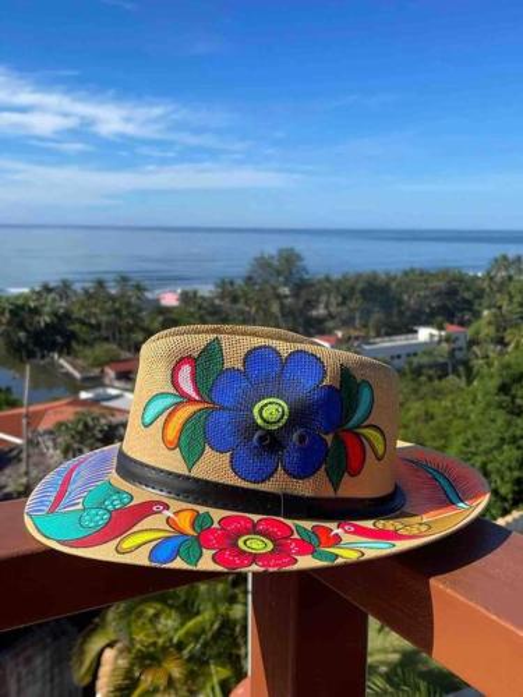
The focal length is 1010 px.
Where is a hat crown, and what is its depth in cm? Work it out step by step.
Position in the image: (265, 411)
Endpoints: (137, 389), (396, 434)
Apparent span = √((396 − 137)² + (434 − 389)²) = 263 px
Physical span ≈ 19.3 cm
Distance = focal length × physical span ÷ apparent span = 1010 × 19.3 ÷ 263 = 74.1 cm
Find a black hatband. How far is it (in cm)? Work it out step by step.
Position in the image: (253, 495)
Endpoints: (116, 473), (398, 509)
Apparent span = √((398 − 116)² + (509 − 473)²) = 284 px
Physical span ≈ 20.7 cm
Distance = focal length × physical span ÷ apparent span = 1010 × 20.7 ÷ 284 = 73.6 cm
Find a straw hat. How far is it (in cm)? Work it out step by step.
Position in the image: (255, 463)
Endpoints: (34, 492), (469, 467)
Apparent span = √((469 − 34)² + (492 − 467)²) = 436 px
Physical span ≈ 31.8 cm
Distance = focal length × physical span ÷ apparent span = 1010 × 31.8 ÷ 436 = 73.7 cm
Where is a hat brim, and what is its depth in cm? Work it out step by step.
Position in the image: (243, 535)
Endpoints: (29, 523), (477, 515)
Apparent span = √((477 − 29)² + (523 − 515)²) = 448 px
Physical span ≈ 32.0 cm
Distance = focal length × physical span ÷ apparent span = 1010 × 32.0 ÷ 448 = 72.1 cm
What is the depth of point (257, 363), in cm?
73.8
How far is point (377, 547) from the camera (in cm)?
70.4
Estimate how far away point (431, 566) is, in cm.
70.6
